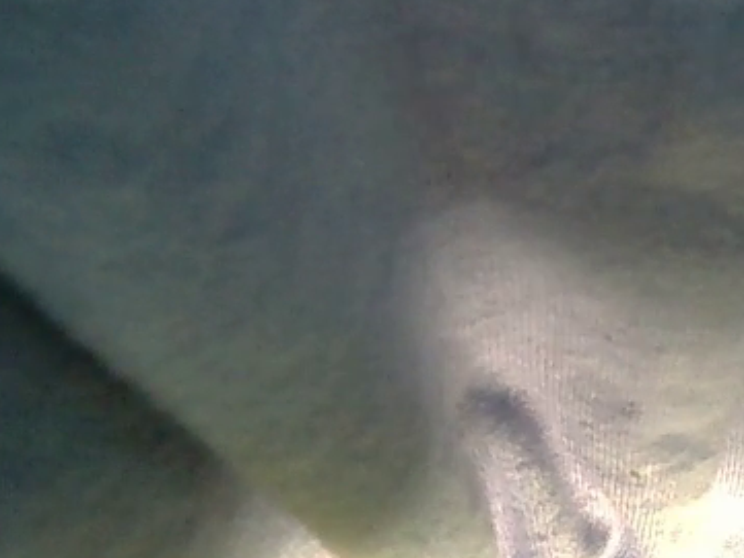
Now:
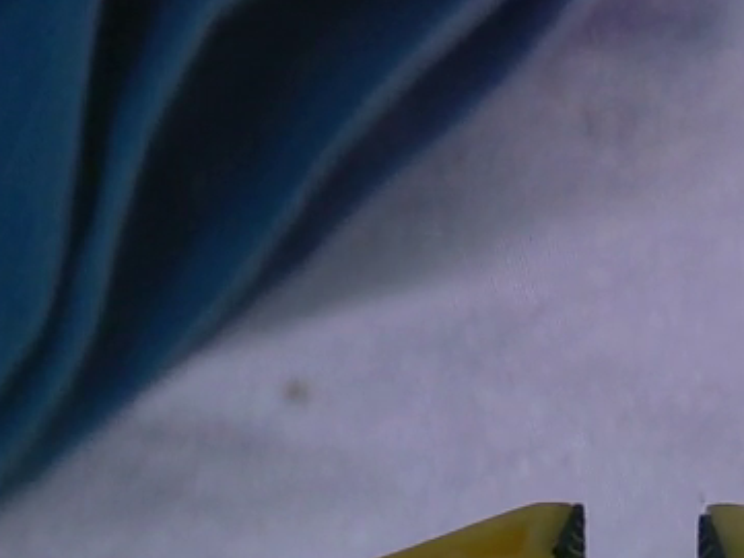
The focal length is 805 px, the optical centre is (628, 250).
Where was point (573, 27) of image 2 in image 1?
out of view
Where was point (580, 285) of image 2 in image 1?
out of view
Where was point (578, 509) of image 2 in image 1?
on the gripper
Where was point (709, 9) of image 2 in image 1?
out of view
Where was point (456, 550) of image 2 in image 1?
on the gripper
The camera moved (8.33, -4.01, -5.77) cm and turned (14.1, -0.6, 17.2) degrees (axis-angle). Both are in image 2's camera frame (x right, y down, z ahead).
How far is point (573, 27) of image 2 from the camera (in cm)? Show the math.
In image 1: out of view, so can't triangulate
Depth by eye: about 12.4 cm
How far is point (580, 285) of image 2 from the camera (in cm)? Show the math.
In image 1: out of view, so can't triangulate
Depth by eye: about 14.7 cm
